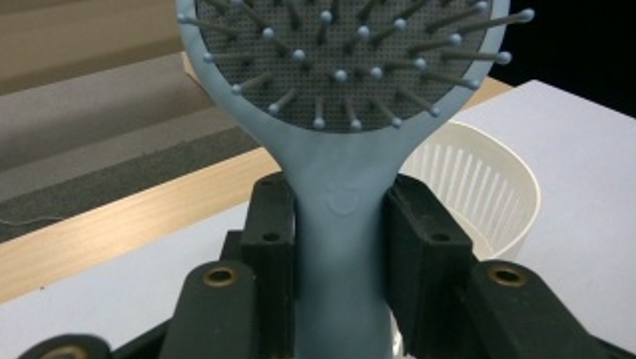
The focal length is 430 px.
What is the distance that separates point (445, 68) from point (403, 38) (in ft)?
0.034

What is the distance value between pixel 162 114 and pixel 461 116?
1.665 metres

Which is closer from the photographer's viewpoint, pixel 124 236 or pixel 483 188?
pixel 483 188

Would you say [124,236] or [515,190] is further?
[124,236]

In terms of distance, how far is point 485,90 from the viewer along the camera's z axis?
0.598 m

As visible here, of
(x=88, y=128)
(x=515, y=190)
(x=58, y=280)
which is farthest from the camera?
(x=88, y=128)

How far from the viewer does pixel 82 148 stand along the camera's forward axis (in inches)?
66.91

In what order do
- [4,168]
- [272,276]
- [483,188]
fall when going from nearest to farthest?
[272,276], [483,188], [4,168]

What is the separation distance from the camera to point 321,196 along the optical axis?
91 mm

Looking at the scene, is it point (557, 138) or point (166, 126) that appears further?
point (166, 126)

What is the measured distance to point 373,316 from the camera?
9.6 centimetres

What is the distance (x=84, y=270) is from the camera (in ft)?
1.084

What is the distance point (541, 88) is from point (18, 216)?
60.42 inches

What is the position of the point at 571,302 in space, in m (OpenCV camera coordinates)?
(0.177, 0.086, 0.309)

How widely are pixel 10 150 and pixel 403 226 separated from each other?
204.8 cm

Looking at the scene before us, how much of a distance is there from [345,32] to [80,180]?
1693mm

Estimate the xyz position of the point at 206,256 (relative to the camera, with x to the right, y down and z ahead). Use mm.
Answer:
(-89, 61, 341)

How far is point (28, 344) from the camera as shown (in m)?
0.279

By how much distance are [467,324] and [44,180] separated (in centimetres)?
178.5

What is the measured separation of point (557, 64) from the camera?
0.905 m

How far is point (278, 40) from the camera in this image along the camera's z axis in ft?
0.272

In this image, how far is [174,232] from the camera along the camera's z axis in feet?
1.190

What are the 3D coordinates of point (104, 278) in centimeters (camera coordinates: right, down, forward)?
(-16.4, 7.6, 32.4)
